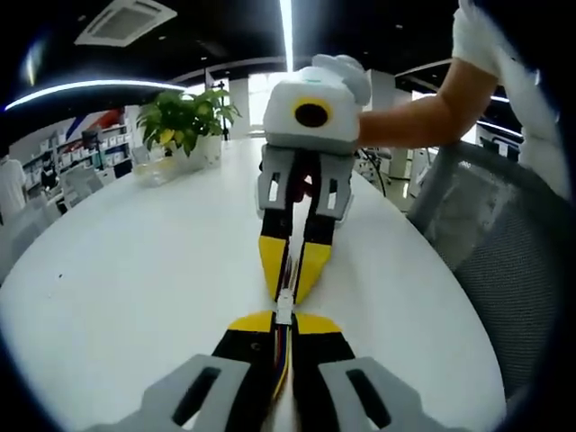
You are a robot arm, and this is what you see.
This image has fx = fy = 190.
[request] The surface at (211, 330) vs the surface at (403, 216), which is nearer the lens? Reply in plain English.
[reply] It looks like the surface at (211, 330) is nearer.
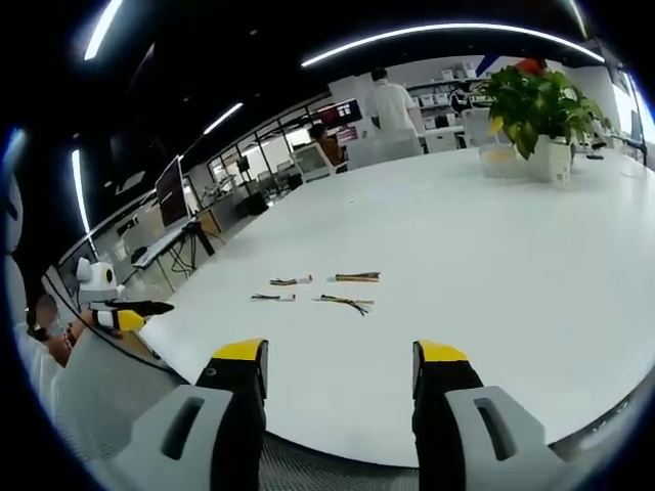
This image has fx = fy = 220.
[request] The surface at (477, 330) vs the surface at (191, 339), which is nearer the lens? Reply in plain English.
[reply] It looks like the surface at (477, 330) is nearer.
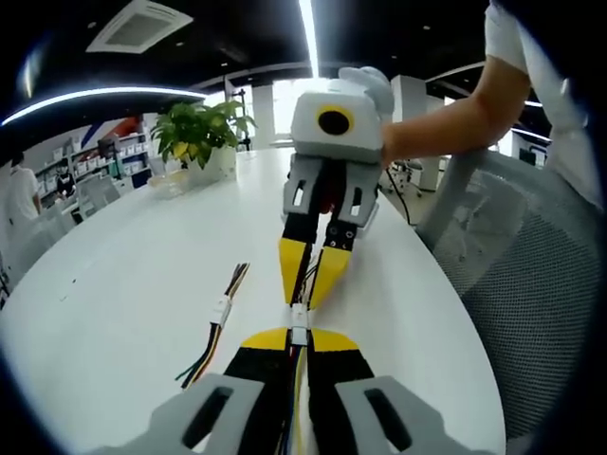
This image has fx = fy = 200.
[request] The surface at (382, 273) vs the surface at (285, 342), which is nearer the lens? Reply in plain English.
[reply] It looks like the surface at (285, 342) is nearer.
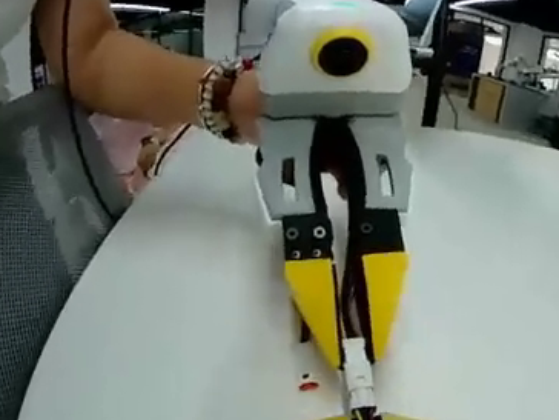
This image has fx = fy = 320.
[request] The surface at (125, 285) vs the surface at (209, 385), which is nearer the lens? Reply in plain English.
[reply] It looks like the surface at (209, 385) is nearer.
